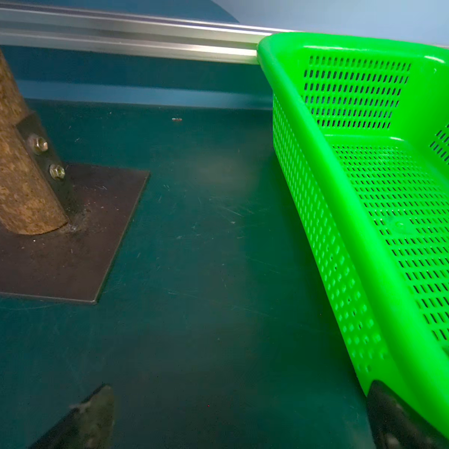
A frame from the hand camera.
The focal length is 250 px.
Q: Sideways adjustment for the green perforated basket near (x=443, y=165)?
A: 0.245 m to the right to line up with the green perforated basket near (x=443, y=165).
Q: How far is the green perforated basket near (x=443, y=165) from the tool's pointing line, up or down, in the wrist camera image?
A: About 0.027 m up.
Q: The green perforated basket near (x=443, y=165): still ahead of the fingertips after they advance 0.1 m in the direction they face? (yes/no)
A: yes
